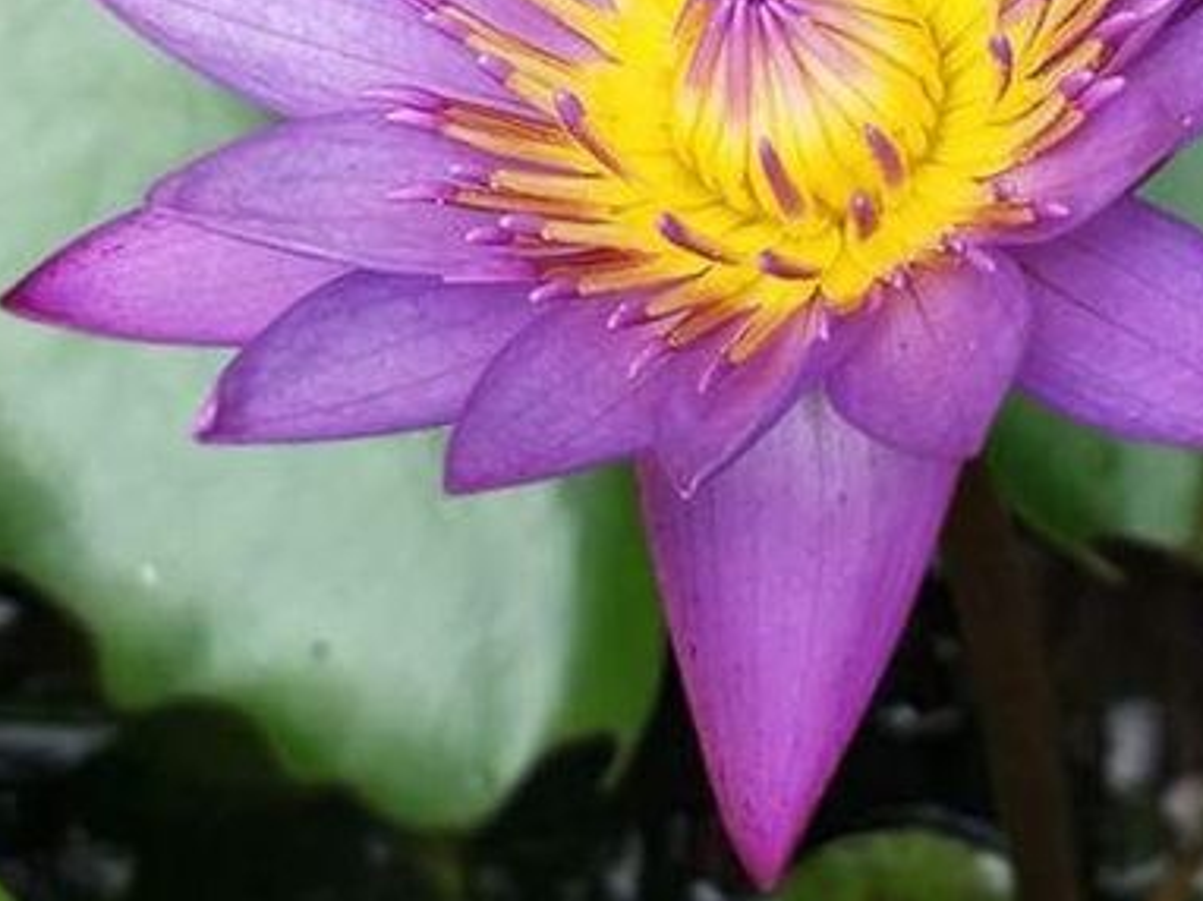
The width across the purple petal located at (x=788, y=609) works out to 2.1 cm.
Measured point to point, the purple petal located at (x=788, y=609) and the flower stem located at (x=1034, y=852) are 10.1 cm apart.
